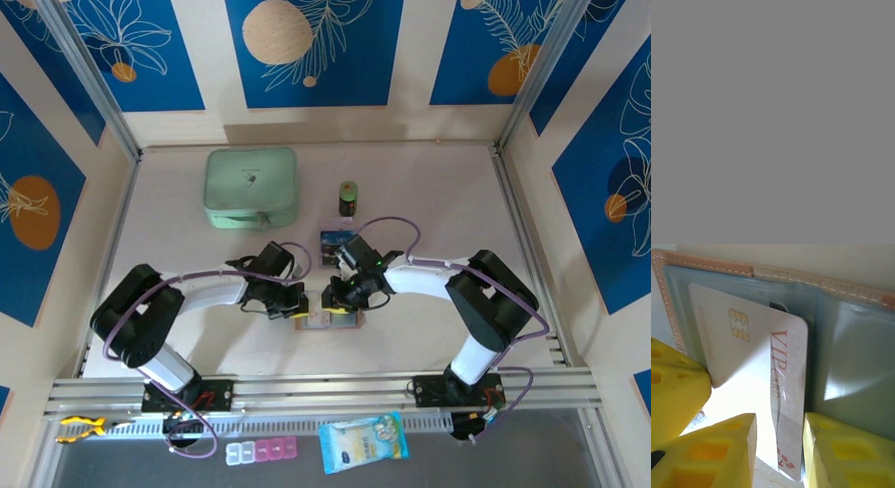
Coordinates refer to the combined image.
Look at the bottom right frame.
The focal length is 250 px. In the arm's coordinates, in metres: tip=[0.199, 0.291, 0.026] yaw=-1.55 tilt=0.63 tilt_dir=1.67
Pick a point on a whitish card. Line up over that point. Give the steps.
Whitish card: at (759, 349)
Where the gripper would land: (784, 420)
Offset right in the picture ≈ -0.011 m
Offset up in the picture ≈ 0.029 m
Picture right, in the arm's axes = (cos(yaw), sin(yaw)) = (cos(-1.55), sin(-1.55)) = (0.021, -1.000)
Picture up, in the arm's axes = (-sin(yaw), cos(yaw)) = (1.000, 0.021)
Move = offset right * picture right + offset up * picture up = -0.011 * (0.021, -1.000) + 0.029 * (1.000, 0.021) = (0.029, 0.012) m
Target = tip + move = (0.199, 0.291) + (0.029, 0.012) = (0.228, 0.303) m
Length of the move = sqrt(0.029^2 + 0.012^2) = 0.031 m
Lined up before the move (within 0.02 m)? 0.031 >= 0.02, so no
